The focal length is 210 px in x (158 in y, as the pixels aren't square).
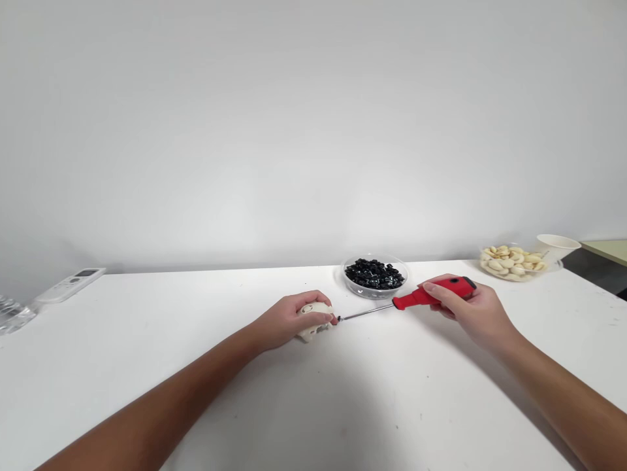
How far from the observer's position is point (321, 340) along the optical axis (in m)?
0.338

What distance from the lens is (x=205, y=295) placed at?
446mm

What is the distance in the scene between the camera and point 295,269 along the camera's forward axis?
505 millimetres

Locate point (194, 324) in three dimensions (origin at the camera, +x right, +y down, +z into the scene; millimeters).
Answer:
(-219, 217, 384)

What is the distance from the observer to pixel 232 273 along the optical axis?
507mm

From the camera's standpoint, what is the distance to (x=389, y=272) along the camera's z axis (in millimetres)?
433

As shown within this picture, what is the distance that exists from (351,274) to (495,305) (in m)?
0.237

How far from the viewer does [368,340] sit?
0.336 meters

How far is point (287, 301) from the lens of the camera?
33.9 centimetres

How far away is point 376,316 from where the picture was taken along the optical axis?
0.373 metres

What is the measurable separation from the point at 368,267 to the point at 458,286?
0.189m

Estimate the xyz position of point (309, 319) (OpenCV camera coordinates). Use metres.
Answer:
(-0.005, 0.155, 0.288)

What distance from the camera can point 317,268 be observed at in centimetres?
50.3

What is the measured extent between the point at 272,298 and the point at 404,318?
0.846 feet

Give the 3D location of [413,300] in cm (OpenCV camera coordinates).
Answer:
(15.0, 12.9, 30.7)
